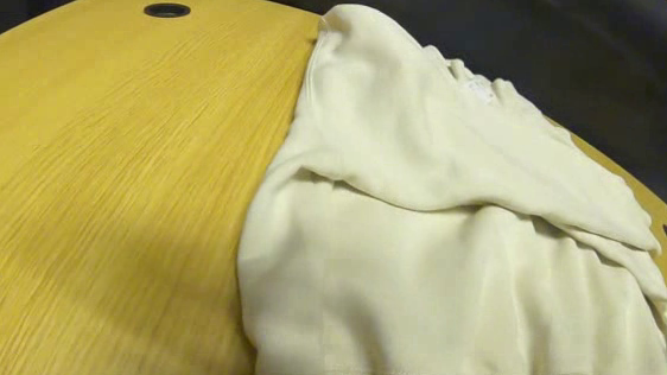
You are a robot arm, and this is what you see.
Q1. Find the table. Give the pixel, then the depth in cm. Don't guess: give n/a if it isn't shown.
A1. 18,218, 14 cm

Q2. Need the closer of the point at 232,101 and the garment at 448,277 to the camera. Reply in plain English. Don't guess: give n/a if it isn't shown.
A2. It's the garment at 448,277.

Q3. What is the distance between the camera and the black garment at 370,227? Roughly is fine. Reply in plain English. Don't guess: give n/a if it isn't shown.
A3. n/a

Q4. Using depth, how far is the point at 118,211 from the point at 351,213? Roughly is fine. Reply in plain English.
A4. Roughly 12 cm.

